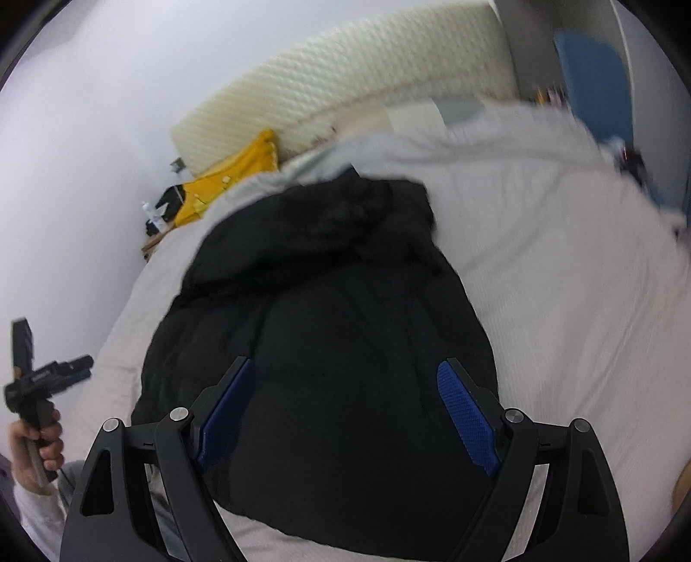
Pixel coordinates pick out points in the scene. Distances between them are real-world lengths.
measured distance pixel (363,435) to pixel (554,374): 21 cm
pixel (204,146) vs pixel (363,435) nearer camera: pixel (363,435)
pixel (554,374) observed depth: 20 cm
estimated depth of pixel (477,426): 7 cm
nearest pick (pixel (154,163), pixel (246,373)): pixel (246,373)
